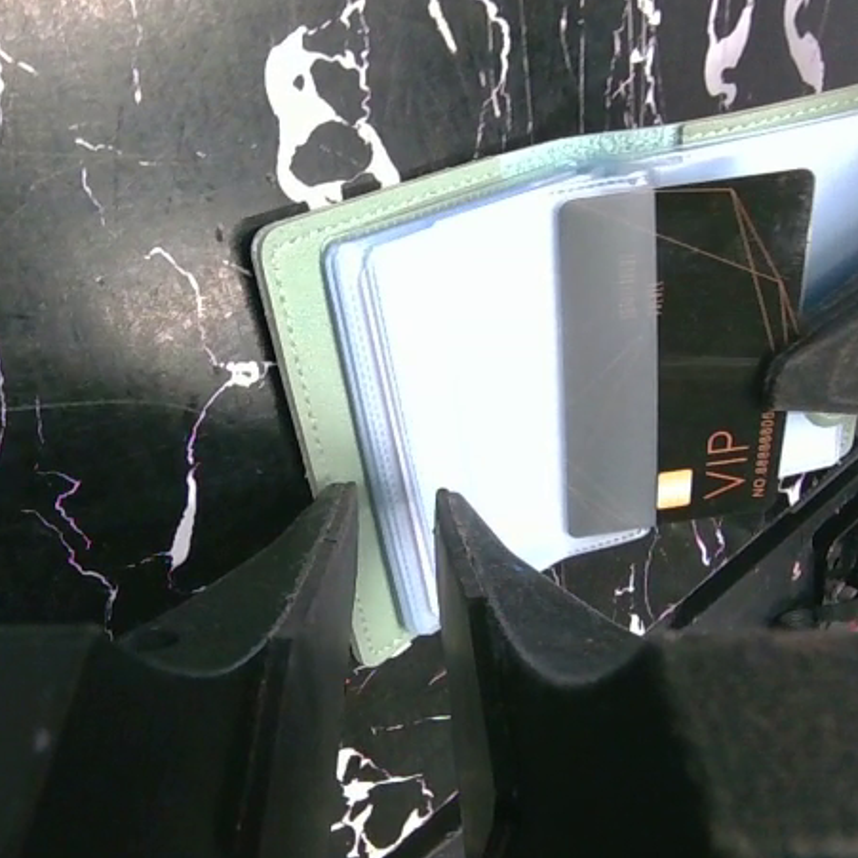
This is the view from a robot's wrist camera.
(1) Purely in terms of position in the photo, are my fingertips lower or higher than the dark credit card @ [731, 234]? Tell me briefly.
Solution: The fingertips are lower in the photo.
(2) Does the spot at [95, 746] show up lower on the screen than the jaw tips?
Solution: Yes.
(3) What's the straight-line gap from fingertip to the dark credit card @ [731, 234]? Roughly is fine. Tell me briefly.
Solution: 9 centimetres in a straight line.
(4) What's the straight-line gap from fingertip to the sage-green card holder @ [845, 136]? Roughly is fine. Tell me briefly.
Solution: 13 centimetres in a straight line.
